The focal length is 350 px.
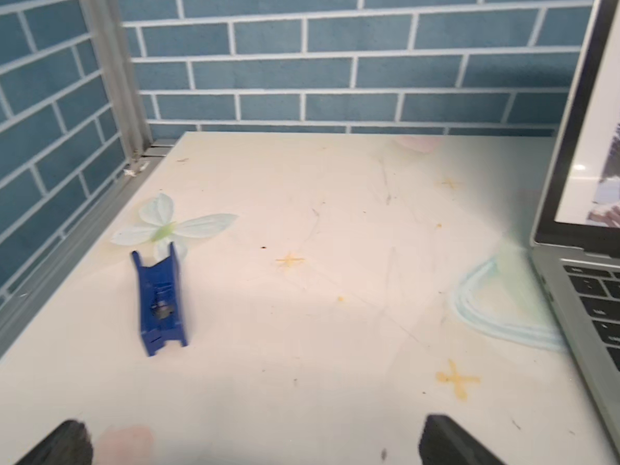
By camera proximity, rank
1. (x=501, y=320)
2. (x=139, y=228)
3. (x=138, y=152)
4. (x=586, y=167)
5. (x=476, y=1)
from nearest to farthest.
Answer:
(x=501, y=320)
(x=586, y=167)
(x=139, y=228)
(x=476, y=1)
(x=138, y=152)

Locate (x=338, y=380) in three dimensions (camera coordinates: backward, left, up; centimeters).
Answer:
(-21.1, -1.4, -8.0)

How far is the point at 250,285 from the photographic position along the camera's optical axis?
26.1cm

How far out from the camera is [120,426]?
0.590 feet

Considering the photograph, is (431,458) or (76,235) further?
(76,235)

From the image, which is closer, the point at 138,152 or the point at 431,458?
the point at 431,458

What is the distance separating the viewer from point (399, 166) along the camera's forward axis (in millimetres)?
403

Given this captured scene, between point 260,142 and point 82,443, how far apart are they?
0.396 m

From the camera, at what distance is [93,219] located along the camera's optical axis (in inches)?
13.83

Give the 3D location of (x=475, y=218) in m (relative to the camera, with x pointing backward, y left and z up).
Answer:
(-0.334, -0.141, 0.012)

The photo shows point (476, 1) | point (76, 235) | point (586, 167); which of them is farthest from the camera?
point (476, 1)

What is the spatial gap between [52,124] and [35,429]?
307 mm

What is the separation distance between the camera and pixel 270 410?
0.194 m

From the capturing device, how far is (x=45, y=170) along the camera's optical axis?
34.1 centimetres

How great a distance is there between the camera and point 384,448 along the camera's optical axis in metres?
0.186

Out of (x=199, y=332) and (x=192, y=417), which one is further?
(x=199, y=332)

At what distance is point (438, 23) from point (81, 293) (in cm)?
44.5

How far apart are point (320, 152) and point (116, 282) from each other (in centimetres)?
26.7

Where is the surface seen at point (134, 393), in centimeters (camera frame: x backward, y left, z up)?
(-19.4, 10.4, -8.8)

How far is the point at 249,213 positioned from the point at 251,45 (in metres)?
0.234

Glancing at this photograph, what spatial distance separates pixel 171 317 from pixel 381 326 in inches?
5.37

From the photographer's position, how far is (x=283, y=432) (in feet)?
0.612

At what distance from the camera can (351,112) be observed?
1.576 ft
